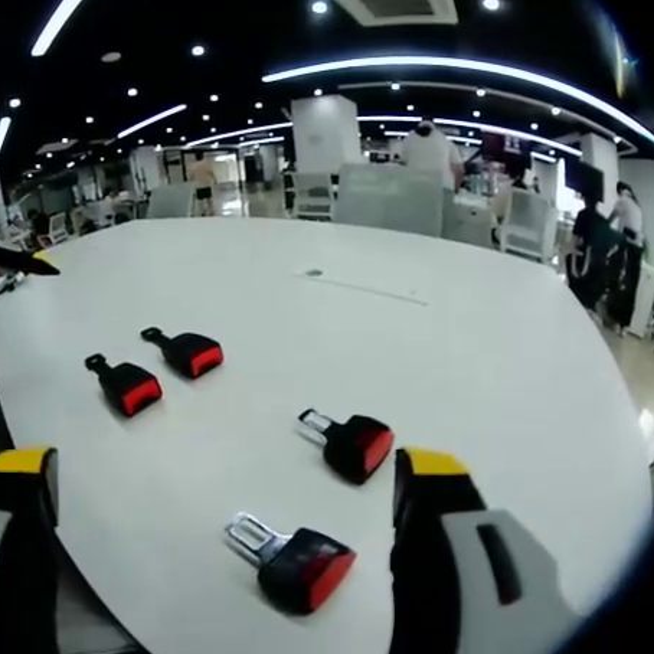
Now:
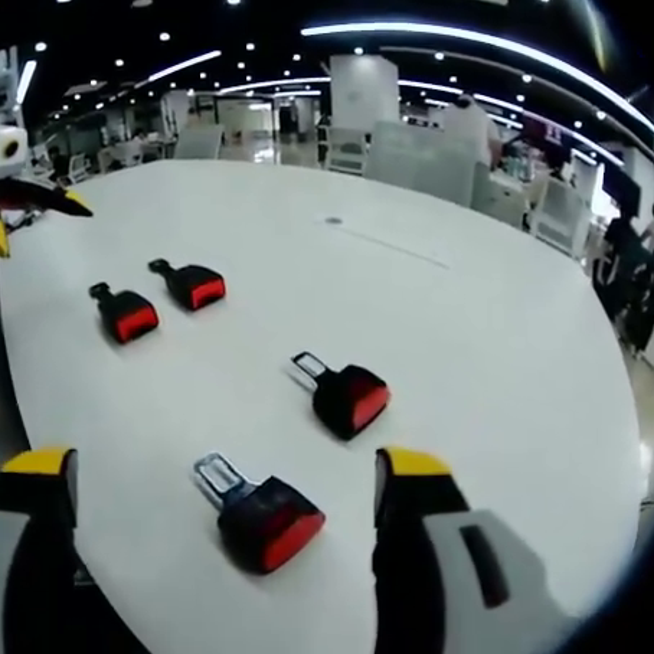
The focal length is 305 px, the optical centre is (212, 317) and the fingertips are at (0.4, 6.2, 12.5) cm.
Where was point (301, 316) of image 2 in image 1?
[299, 373]
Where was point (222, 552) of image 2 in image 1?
[264, 601]
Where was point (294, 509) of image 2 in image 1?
[327, 553]
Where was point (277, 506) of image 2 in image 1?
[312, 554]
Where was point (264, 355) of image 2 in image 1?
[270, 415]
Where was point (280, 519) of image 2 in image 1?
[316, 564]
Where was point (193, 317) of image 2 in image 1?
[194, 385]
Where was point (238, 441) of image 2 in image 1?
[261, 500]
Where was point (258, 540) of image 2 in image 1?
[299, 586]
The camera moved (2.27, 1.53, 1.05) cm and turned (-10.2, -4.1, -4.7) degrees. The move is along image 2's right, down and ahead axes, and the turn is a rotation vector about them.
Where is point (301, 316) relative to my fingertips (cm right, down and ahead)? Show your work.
Match in image 1: (299, 373)
Lens distortion: small
Without the rotation = (299, 373) rotated by (10.2, 4.1, 4.7) degrees = (319, 327)
Shift in x = 319 - 301 = 18 px
Pixels from centre = 319 - 212 = 107 px
Depth = (focal length * move right - pixels from centre * move ahead) / shift = (305 * 2.27 - 107 * 1.05) / 18 = (692.35 - 112.35) / 18 = 580 / 18 = 32.2 cm
Right of the camera: about 9.7 cm
Down from the camera: about -0.1 cm
From the fingertips = (right, down, depth) - fingertips = (9.7, -0.1, 32.2) - (0.4, 6.2, 12.5) = (9.3, -6.3, 19.7) cm
Is that point where the fingertips would close? no
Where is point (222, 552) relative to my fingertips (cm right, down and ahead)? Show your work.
Match in image 1: (264, 601)
Lens distortion: too large to triangulate
Depth: about 14.3 cm
Right of the camera: about 0.6 cm
Down from the camera: about 14.1 cm
From the fingertips = (right, down, depth) - fingertips = (0.6, 14.1, 14.3) - (0.4, 6.2, 12.5) = (0.2, 7.9, 1.8) cm
Is that point where the fingertips would close? no
